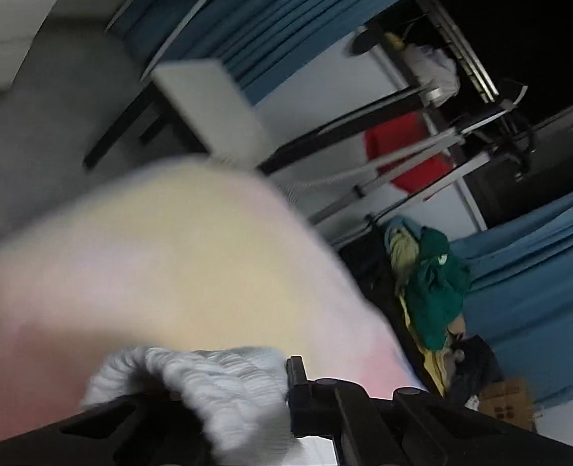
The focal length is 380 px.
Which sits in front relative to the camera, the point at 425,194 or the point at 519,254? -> The point at 425,194.
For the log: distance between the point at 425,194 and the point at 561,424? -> About 2.0 metres.
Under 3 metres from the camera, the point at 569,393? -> Yes.
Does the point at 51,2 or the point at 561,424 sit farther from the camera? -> The point at 561,424.
